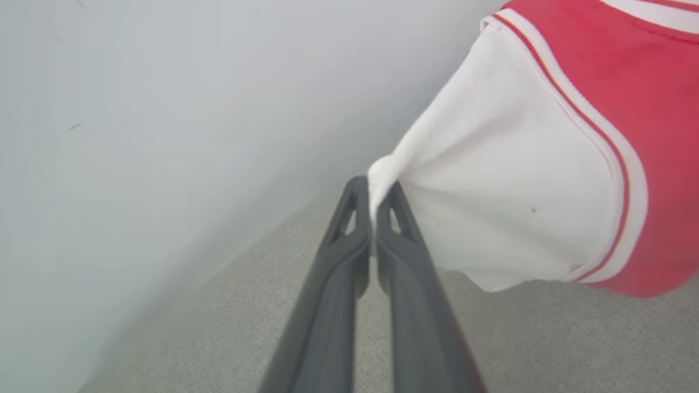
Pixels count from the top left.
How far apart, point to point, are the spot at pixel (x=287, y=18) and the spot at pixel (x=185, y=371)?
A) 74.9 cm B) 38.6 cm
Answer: B) 38.6 cm
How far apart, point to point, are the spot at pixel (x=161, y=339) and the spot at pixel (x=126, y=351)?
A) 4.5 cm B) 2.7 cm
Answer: A) 4.5 cm
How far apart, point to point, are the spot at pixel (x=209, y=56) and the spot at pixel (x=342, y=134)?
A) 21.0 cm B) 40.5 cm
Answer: A) 21.0 cm
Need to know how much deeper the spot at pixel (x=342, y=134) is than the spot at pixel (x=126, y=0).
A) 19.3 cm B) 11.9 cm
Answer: A) 19.3 cm
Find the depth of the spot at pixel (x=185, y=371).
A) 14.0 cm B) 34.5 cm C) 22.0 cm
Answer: B) 34.5 cm
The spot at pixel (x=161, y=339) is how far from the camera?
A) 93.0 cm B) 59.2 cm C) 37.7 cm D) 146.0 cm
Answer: C) 37.7 cm
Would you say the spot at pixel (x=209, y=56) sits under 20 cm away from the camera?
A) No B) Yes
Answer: A) No
